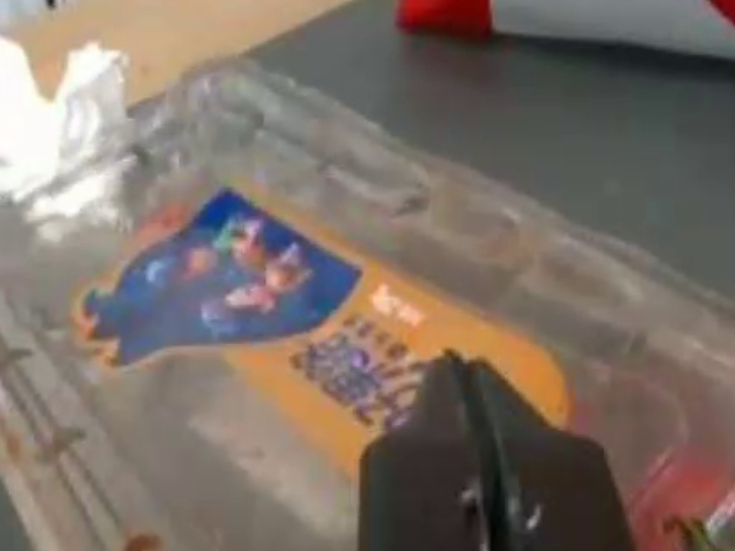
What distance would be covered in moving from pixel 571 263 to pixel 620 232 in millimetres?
17

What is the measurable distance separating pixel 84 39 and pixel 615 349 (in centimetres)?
43.4

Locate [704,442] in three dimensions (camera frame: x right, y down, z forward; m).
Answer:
(0.070, 0.026, 0.175)

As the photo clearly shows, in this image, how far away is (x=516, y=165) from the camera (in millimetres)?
281

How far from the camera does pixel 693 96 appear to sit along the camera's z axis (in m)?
0.29

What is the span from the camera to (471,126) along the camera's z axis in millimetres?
314

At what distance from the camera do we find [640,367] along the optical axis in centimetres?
19.6

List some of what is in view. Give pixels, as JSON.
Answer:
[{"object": "clear hinged plastic tray", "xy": [248, 364]}]

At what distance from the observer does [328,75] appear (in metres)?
0.39

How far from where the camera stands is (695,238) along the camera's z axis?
0.742 feet

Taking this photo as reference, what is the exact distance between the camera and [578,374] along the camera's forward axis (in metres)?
0.20

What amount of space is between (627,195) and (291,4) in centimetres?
29.4

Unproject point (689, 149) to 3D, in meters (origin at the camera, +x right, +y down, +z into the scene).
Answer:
(0.098, -0.028, 0.264)

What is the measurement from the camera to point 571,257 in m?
0.23

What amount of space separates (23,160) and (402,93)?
14.4 cm
